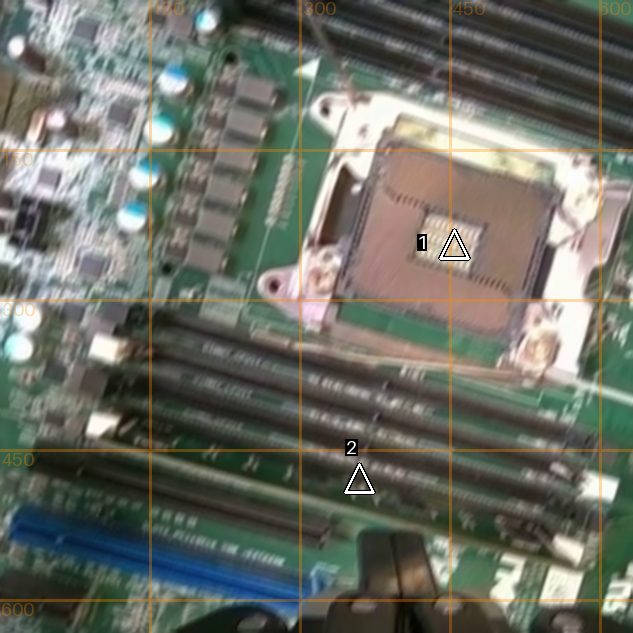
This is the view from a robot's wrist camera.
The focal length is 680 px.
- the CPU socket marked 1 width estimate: 6.0 centimeters
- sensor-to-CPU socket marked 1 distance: 21.2 centimeters
